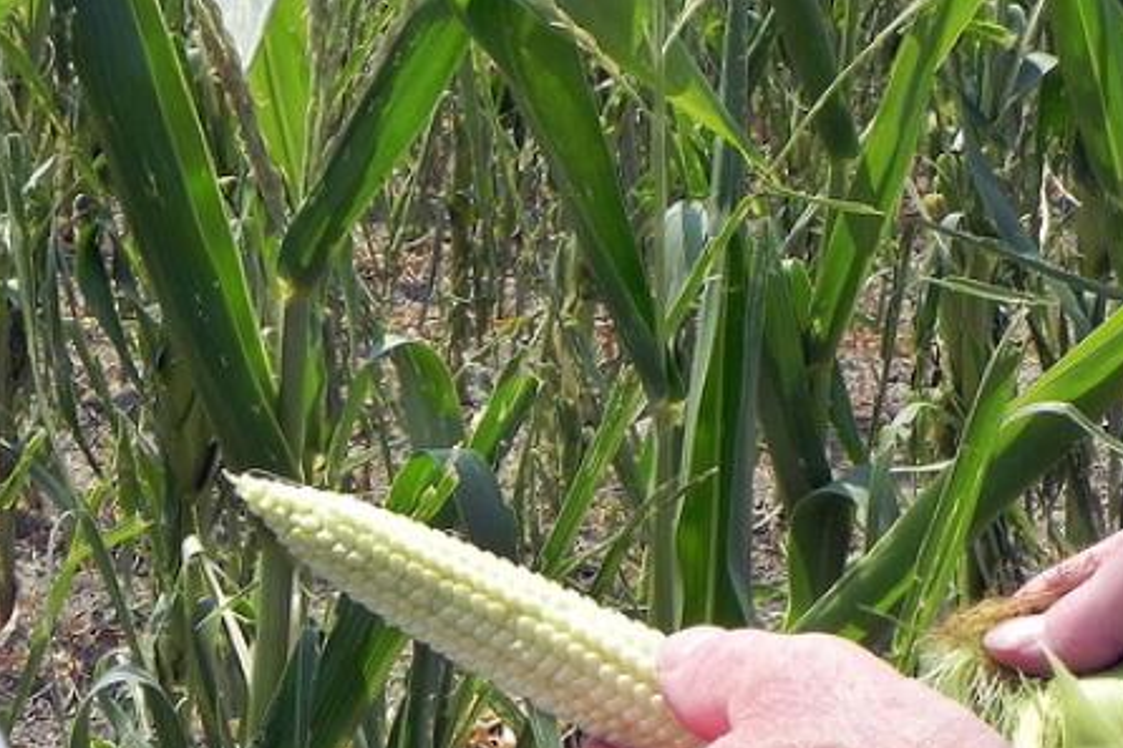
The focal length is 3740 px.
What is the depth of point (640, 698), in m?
1.216
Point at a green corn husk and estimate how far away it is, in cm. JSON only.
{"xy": [1066, 731], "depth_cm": 130.1}
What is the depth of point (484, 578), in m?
1.225
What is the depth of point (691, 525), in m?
1.510
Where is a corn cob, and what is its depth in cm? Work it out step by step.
Pixel: (484, 613)
Endpoints: (237, 477), (696, 744)
Span in pixels = sqrt((696 - 237)**2 + (744 - 477)**2) = 531 px
Real span ~ 17.4 cm
Distance = focal length * real span / span in pixels = 3740 * 17.4 / 531 = 122.6 cm
